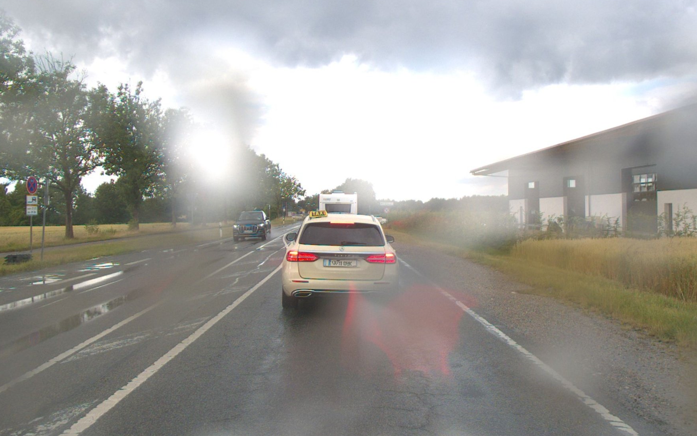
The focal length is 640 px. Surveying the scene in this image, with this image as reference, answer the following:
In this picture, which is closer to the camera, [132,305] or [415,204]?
[132,305]

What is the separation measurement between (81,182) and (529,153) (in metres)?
40.9

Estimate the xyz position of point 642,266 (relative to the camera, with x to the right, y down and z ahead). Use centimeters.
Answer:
(705, 110, 1537)

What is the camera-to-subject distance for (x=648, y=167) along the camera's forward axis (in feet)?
166

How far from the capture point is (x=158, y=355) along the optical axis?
22.3 feet

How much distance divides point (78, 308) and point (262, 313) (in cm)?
330

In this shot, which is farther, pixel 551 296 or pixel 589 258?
pixel 589 258

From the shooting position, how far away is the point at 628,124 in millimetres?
41640

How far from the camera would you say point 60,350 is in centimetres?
719

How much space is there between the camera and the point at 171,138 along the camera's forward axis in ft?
190

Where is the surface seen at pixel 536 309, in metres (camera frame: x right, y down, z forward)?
(3.23, 1.49, 11.03)

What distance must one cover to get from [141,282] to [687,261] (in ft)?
39.7

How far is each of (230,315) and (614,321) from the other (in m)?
5.77

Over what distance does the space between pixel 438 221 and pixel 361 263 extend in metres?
41.7

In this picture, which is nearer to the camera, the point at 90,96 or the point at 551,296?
the point at 551,296

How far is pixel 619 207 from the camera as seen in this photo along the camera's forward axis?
5494 centimetres

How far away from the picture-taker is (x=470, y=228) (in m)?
37.7

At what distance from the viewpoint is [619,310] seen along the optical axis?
10546 mm

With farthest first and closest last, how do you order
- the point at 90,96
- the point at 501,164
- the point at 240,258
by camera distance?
the point at 501,164 → the point at 90,96 → the point at 240,258

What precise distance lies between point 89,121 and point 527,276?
107 feet

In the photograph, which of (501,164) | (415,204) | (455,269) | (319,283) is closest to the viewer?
(319,283)

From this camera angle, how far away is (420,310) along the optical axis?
32.8 feet

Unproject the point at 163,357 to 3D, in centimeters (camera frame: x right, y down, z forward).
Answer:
(-193, 139, 671)
